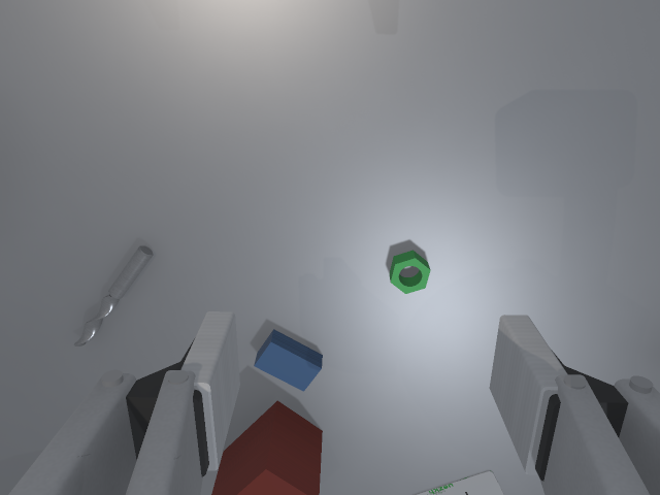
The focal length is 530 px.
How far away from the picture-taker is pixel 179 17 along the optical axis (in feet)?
0.786

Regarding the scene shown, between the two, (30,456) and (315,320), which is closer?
(315,320)

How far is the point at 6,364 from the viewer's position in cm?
32.6

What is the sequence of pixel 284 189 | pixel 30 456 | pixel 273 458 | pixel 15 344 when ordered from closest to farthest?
pixel 284 189, pixel 273 458, pixel 15 344, pixel 30 456

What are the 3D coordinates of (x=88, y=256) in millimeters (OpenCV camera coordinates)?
(-134, 5, 292)

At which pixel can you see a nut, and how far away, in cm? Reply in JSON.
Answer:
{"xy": [409, 282], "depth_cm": 28.8}

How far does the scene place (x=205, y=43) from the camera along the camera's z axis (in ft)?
0.801

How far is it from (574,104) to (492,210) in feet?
0.207

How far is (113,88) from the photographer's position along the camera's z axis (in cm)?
25.4

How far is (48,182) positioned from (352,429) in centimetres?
23.1

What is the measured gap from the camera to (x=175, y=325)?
0.310m

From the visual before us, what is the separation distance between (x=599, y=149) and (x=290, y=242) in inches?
6.43

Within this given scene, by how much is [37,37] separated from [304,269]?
171 millimetres

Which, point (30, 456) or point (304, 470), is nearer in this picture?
point (304, 470)

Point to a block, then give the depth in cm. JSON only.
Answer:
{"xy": [289, 360], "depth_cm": 30.3}

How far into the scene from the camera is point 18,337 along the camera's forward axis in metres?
0.317

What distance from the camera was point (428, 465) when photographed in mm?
353

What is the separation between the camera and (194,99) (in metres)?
0.255

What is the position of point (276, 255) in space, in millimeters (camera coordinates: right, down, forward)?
(-29, 4, 289)
